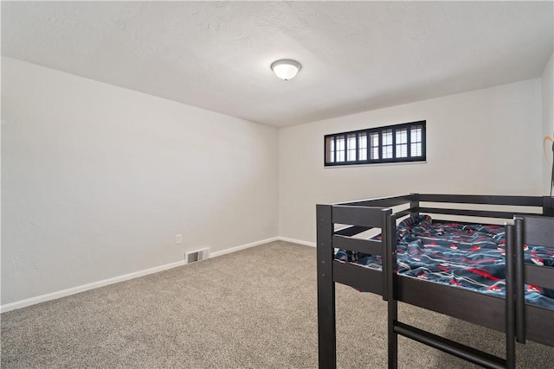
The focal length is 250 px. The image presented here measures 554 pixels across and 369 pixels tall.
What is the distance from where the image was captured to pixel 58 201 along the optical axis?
8.09 ft

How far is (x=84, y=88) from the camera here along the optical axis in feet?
8.52

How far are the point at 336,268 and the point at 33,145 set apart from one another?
2.89 m

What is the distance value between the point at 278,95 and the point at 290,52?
1.02 metres

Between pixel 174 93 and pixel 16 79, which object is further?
pixel 174 93

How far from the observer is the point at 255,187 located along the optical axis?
176 inches

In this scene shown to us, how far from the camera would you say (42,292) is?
2375mm

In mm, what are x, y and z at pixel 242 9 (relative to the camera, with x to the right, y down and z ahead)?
(-212, -1091, 1556)

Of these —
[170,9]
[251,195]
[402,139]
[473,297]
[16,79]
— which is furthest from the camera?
[251,195]

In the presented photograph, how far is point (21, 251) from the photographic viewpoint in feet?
7.44

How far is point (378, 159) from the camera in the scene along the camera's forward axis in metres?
3.70

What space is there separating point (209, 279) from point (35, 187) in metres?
1.89

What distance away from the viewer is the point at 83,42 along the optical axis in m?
1.94

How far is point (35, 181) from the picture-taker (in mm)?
2344

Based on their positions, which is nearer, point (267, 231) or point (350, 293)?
point (350, 293)

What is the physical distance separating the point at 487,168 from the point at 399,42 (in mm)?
1924

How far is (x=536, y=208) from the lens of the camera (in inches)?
102

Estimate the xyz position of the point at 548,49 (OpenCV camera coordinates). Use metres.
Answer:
(2.17, -1.08, 2.01)

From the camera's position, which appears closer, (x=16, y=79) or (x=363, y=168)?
(x=16, y=79)

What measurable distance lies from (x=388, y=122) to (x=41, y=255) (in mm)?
4279

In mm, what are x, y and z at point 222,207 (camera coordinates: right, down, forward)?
(-850, 367, 3939)

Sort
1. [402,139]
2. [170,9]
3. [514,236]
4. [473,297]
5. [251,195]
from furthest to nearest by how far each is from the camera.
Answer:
[251,195], [402,139], [170,9], [473,297], [514,236]

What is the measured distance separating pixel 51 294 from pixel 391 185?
409 centimetres
